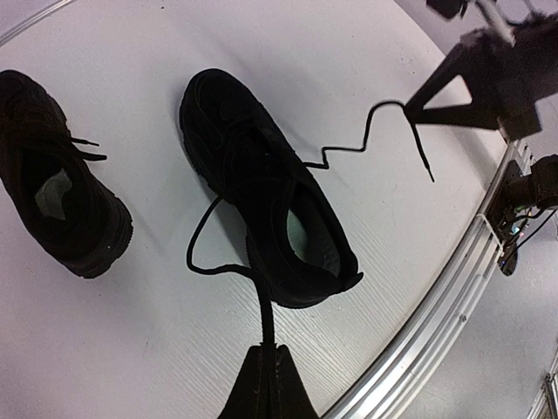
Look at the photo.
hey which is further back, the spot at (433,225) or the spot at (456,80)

spot at (456,80)

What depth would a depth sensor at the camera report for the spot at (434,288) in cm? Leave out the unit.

38.1

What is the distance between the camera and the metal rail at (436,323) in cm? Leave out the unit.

36.2

